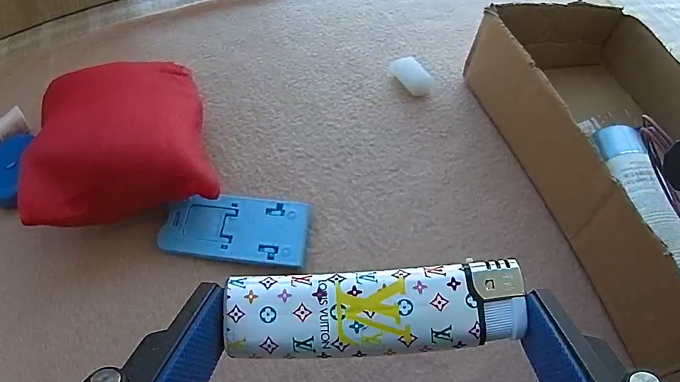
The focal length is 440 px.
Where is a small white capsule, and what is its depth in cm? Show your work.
Position in the image: (411, 76)
Opposite edges: (396, 60), (430, 94)
Size in pixels = √((430 − 396)² + (94 − 60)²) = 48 px
Actual size ≈ 3.4 cm
Depth = focal length × actual size ÷ size in pixels = 440 × 3.4 ÷ 48 = 31.2 cm
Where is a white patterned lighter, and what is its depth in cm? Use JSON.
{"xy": [367, 315], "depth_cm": 10.0}
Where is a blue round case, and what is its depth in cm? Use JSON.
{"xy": [6, 172], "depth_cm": 19.3}
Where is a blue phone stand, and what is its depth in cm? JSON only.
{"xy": [238, 229], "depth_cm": 21.0}
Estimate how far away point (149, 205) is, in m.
0.188
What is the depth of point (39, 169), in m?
0.162
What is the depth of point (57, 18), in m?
0.301
